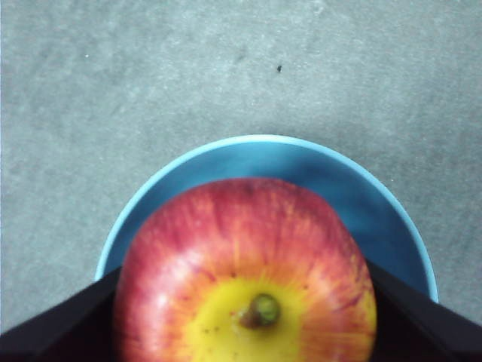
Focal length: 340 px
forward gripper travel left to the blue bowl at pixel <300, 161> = 1.2 inches.
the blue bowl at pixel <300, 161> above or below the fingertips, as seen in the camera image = Above.
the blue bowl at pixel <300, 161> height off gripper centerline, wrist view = Up: 1.1 inches.
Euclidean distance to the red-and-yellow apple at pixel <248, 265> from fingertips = 2.0 inches.
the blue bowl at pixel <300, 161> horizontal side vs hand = Right.
